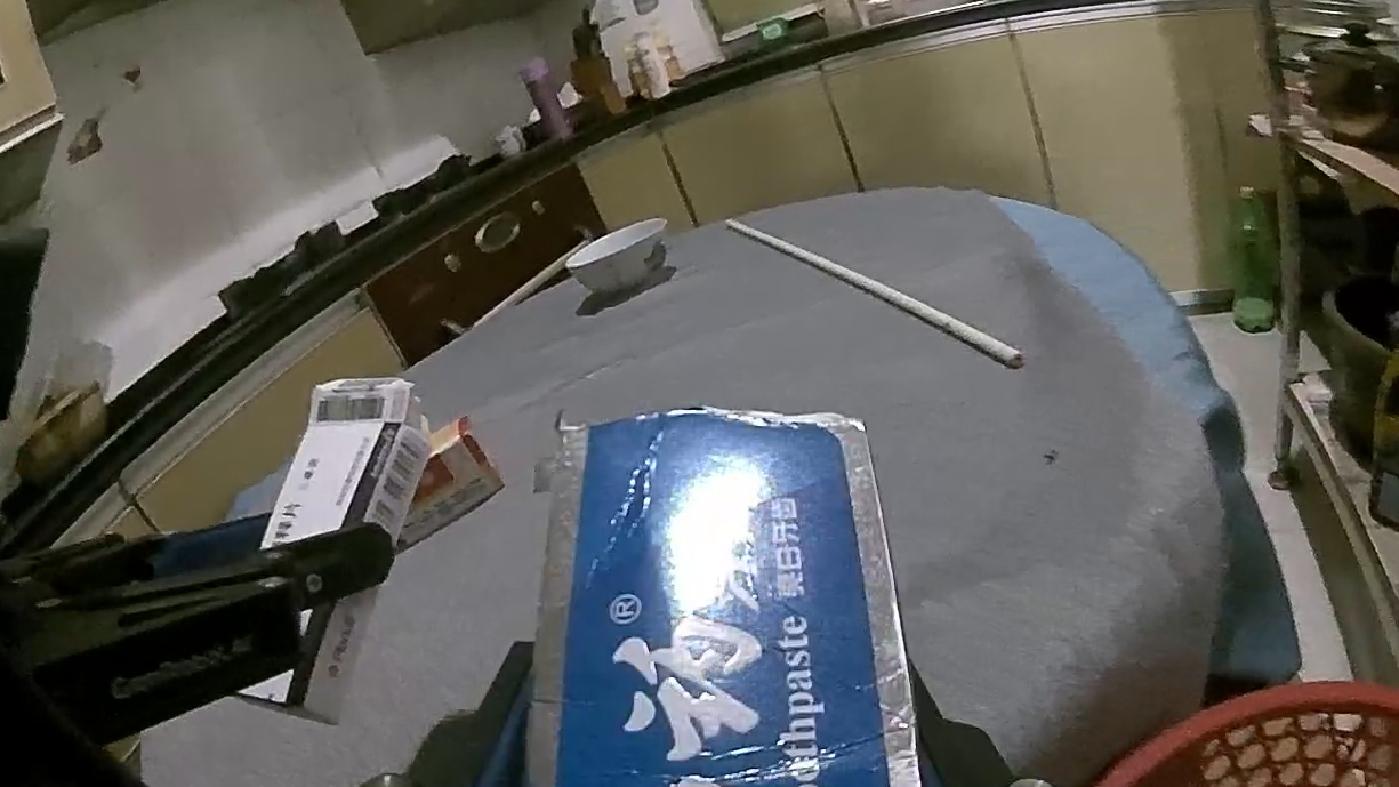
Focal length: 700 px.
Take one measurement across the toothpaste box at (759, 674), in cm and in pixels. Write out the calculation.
True span ≈ 5.1 cm
Edge pixels: (535, 673), (908, 675)
Span in pixels = √((908 − 535)² + (675 − 673)²) = 373 px
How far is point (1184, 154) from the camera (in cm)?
112.0
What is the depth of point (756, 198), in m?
1.60
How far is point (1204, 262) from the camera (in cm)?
124.0
